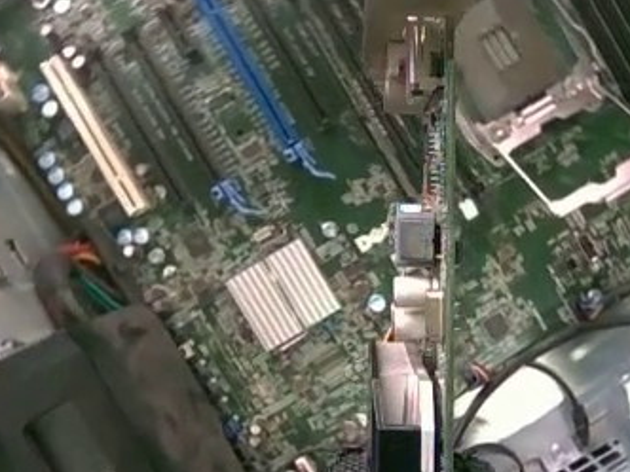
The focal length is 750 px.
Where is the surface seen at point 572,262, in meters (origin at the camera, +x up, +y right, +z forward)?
(-0.013, 0.130, 0.367)

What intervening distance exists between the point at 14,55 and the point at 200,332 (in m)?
0.17

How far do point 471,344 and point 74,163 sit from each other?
22.1cm

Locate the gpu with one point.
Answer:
(422,260)

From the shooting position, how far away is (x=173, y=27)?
1.232ft

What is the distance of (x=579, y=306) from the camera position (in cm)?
36.6

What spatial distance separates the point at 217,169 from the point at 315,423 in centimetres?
13.9

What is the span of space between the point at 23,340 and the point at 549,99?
0.26m

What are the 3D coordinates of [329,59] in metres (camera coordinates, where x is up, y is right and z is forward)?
(0.089, 0.008, 0.378)

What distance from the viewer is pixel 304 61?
379 mm

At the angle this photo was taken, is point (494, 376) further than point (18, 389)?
Yes

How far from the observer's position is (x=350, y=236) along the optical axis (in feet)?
1.25

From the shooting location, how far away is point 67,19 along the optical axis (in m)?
0.39

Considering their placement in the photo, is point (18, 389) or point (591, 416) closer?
point (18, 389)

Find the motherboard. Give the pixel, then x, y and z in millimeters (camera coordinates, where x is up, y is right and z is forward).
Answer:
(205, 220), at (8, -55, 385)

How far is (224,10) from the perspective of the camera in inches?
15.02

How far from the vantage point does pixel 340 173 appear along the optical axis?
38.1 centimetres

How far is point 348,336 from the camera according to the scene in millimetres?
381
